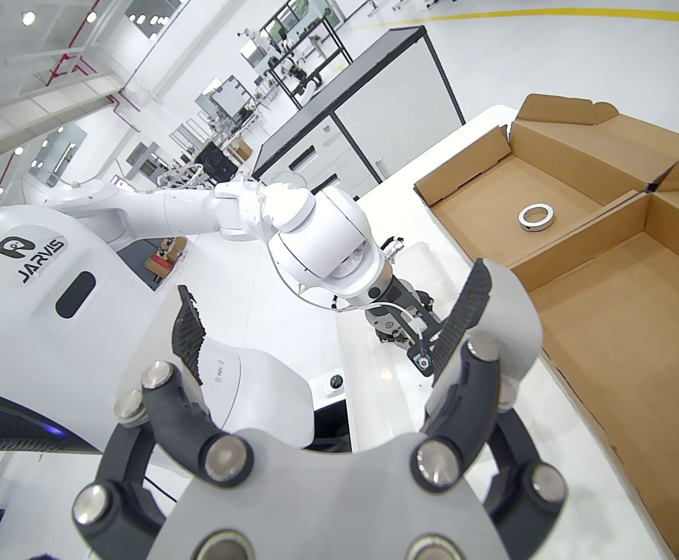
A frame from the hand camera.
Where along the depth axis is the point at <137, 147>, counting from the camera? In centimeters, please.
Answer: around 533 centimeters
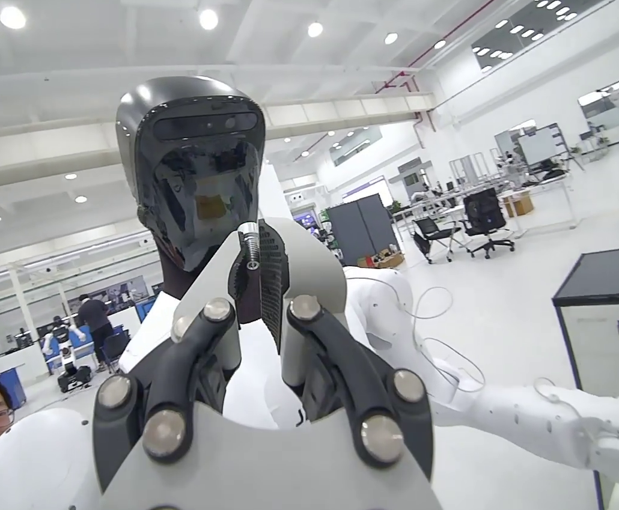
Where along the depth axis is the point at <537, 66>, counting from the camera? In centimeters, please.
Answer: around 570 centimeters
